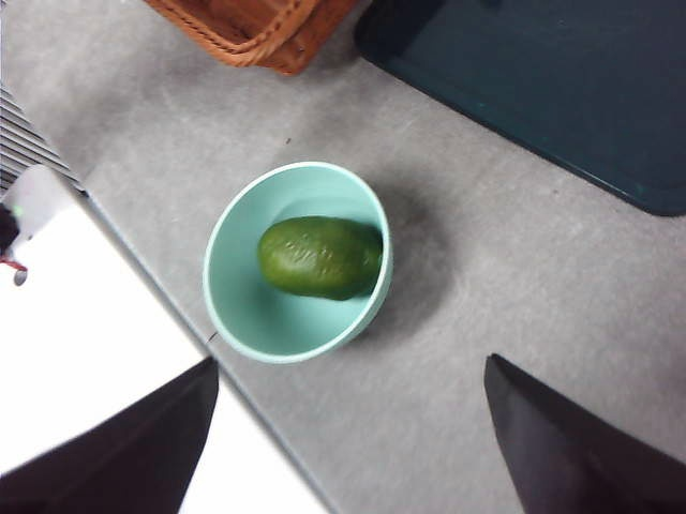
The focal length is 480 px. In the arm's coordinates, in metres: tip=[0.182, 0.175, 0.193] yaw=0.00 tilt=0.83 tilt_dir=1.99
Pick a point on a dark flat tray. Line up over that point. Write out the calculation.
Dark flat tray: at (557, 87)
Going straight down, the gripper lands at: (476, 411)
Offset right in the picture ≈ 0.069 m
Offset up in the picture ≈ 0.193 m
Picture right, in the arm's axes = (cos(yaw), sin(yaw)) = (cos(0.00), sin(0.00)) = (1.000, 0.000)
Picture up, in the arm's axes = (-sin(yaw), cos(yaw)) = (0.000, 1.000)
Move = offset right * picture right + offset up * picture up = 0.069 * (1.000, 0.000) + 0.193 * (0.000, 1.000) = (0.069, 0.193) m
Goal = tip + move = (0.182, 0.175) + (0.069, 0.193) = (0.251, 0.368) m
Length of the move = sqrt(0.069^2 + 0.193^2) = 0.205 m
Lined up to begin with (within 0.02 m)? 0.205 >= 0.02, so no
